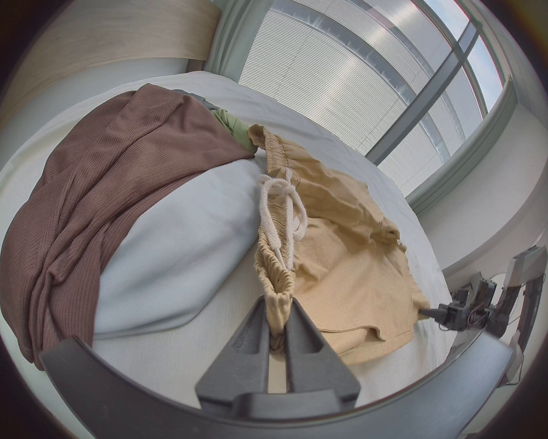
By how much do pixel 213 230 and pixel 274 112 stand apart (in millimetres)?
612

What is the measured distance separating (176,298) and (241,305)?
0.06 metres

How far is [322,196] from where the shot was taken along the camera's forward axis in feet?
0.61

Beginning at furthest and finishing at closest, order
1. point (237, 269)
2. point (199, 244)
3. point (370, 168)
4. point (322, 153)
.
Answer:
1. point (370, 168)
2. point (322, 153)
3. point (237, 269)
4. point (199, 244)

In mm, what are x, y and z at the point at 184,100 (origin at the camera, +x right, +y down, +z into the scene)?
(-141, -189, 169)

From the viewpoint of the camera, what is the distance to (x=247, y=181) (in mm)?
182

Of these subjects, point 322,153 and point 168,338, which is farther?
point 322,153

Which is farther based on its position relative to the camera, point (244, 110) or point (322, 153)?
point (322, 153)

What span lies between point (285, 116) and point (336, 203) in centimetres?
57.9

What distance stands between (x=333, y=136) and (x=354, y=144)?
0.48 metres

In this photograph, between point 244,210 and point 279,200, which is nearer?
point 279,200

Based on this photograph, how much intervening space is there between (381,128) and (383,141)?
119mm

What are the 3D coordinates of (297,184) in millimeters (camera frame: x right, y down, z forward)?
(28, -43, 176)

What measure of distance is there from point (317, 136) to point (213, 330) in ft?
2.35

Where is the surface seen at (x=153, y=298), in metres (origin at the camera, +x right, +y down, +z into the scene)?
(-0.089, 0.057, 0.082)

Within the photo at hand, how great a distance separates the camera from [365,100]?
0.86 metres

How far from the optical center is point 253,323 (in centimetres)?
6.1

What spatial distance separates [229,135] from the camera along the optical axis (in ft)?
0.71

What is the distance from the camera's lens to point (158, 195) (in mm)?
104

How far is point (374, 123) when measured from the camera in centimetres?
99.7

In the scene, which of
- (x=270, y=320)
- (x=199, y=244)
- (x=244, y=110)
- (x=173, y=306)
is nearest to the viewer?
(x=270, y=320)

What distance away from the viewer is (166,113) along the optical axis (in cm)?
14.9

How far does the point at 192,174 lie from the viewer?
0.14 metres
